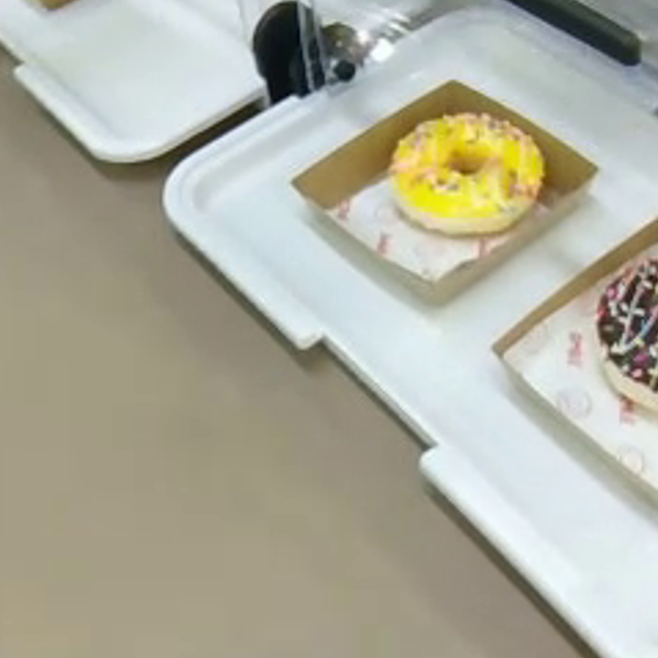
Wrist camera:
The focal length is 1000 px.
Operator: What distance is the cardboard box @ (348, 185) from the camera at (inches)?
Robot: 24.5
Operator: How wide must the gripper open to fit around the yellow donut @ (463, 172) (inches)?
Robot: 3.6
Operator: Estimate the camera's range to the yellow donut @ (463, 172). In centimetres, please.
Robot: 58.9
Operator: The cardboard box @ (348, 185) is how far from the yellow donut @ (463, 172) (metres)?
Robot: 0.075
